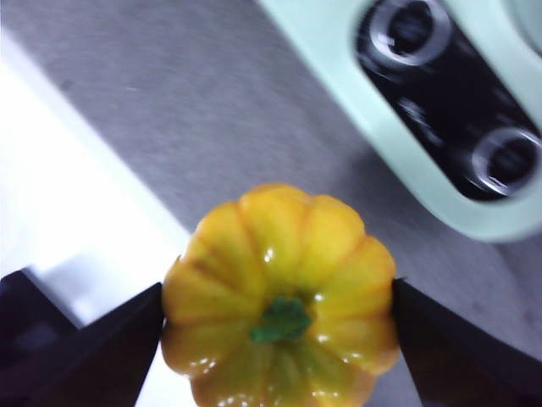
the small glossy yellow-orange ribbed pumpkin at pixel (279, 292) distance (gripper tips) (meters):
0.02
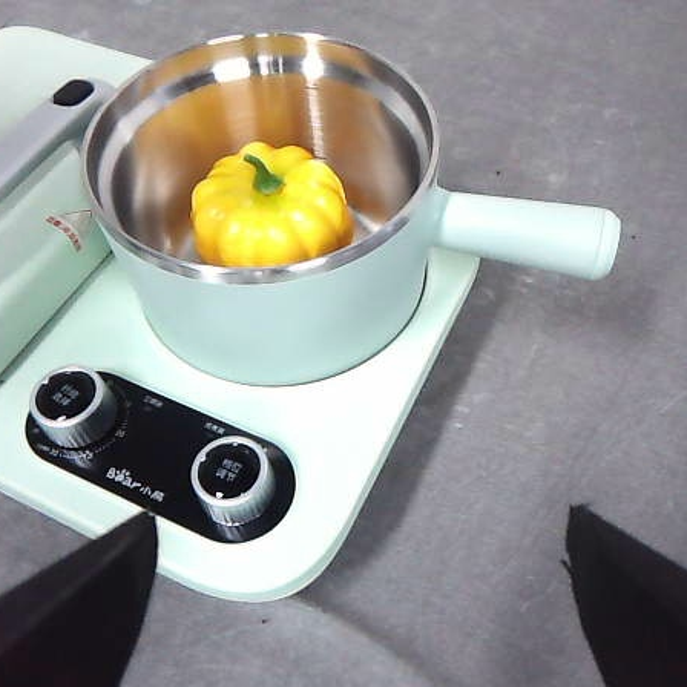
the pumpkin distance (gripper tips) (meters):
0.24
